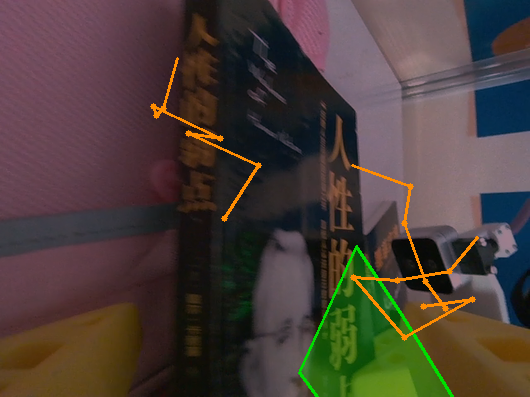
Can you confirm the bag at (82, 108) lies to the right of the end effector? No.
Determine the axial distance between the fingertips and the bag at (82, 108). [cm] 3 centimetres.
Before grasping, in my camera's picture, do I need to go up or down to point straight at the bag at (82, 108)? Up.
